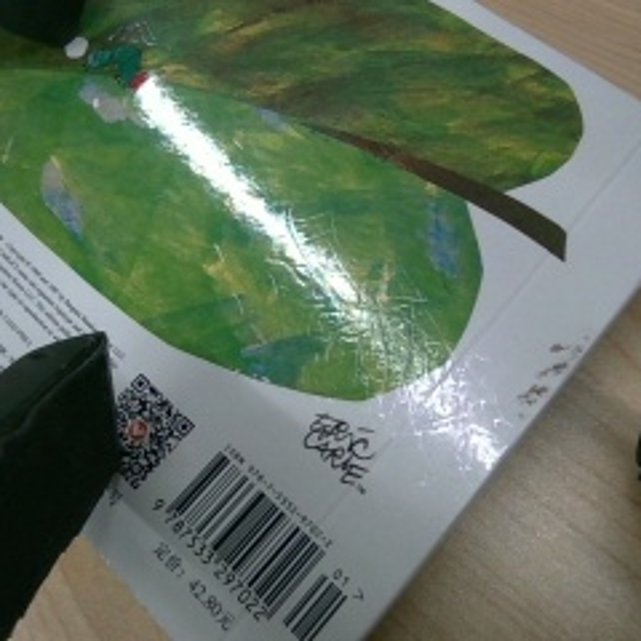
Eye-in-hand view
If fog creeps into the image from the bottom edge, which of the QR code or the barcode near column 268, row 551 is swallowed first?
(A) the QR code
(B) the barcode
B
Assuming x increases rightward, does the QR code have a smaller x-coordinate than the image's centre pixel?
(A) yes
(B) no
A
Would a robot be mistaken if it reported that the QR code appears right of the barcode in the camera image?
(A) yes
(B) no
A
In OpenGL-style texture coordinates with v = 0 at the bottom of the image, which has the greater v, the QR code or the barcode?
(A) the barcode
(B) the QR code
B
